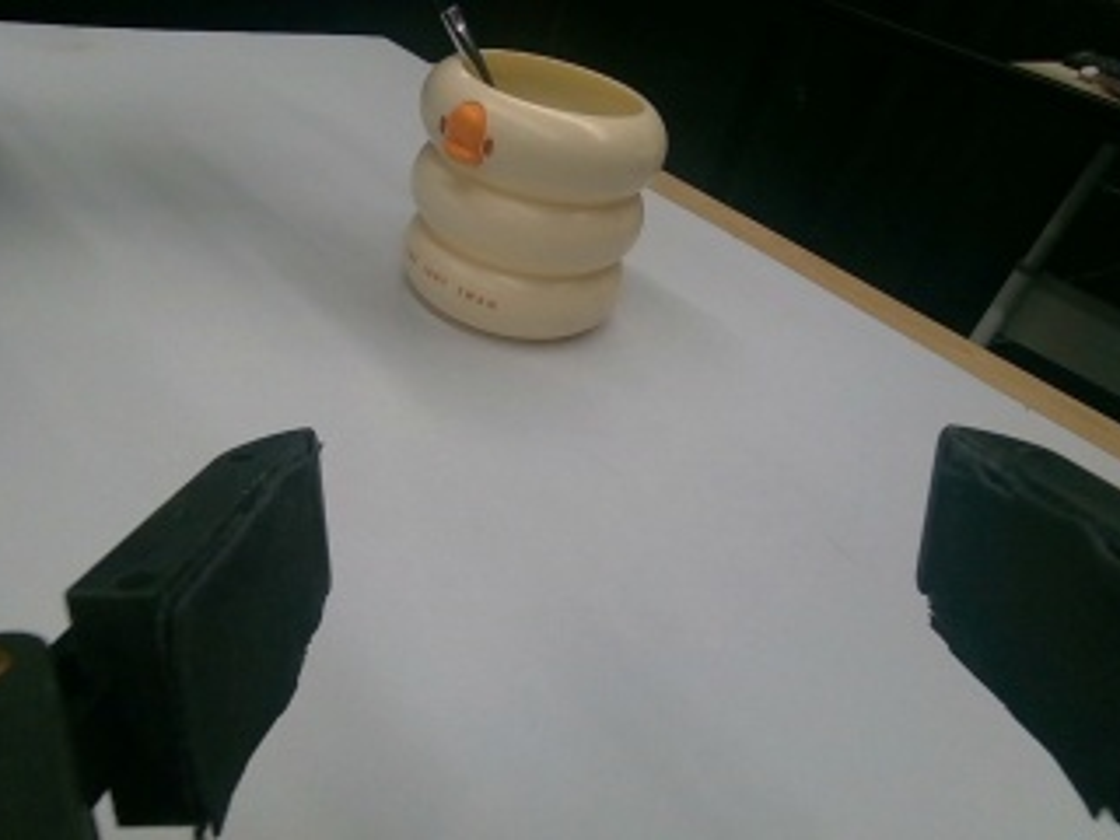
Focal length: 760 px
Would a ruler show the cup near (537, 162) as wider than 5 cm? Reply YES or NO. YES
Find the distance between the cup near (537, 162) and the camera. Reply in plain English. The camera is 28.3 cm from the cup near (537, 162).
